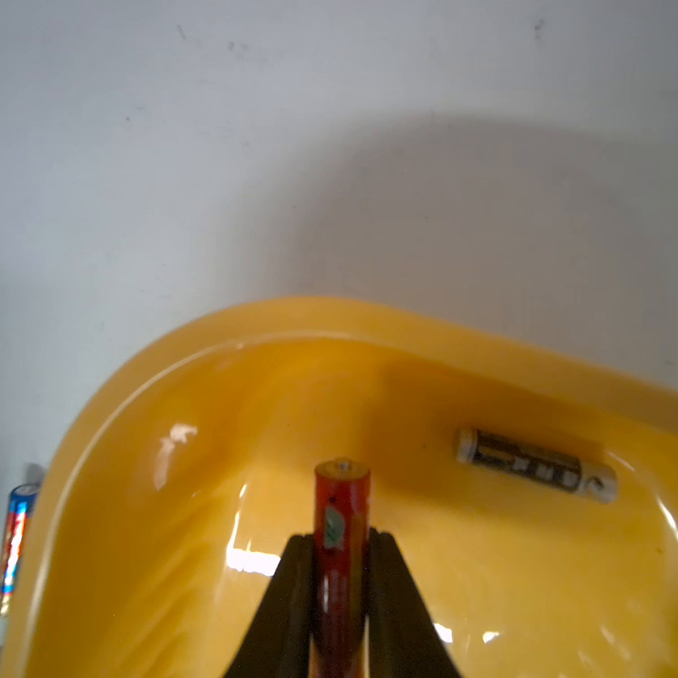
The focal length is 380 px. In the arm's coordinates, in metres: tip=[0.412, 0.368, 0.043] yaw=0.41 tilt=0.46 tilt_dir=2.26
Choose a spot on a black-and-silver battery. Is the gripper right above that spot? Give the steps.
Black-and-silver battery: at (536, 462)
Going straight down, the gripper lands at: (335, 553)
Error right in the picture ≈ 0.053 m
Error up in the picture ≈ 0.019 m
Picture right, in the arm's axes = (cos(yaw), sin(yaw)) = (cos(0.41), sin(0.41)) = (0.917, 0.399)
Picture up, in the arm's axes = (-sin(yaw), cos(yaw)) = (-0.399, 0.917)
Move = error right × picture right + error up × picture up = 0.053 × (0.917, 0.399) + 0.019 × (-0.399, 0.917) = (0.041, 0.039) m
New position = tip + move = (0.412, 0.368) + (0.041, 0.039) = (0.453, 0.407) m
Distance to move = √(0.041² + 0.039²) = 0.057 m
Lined up (within 0.02 m)? 0.057 ≥ 0.02, so no
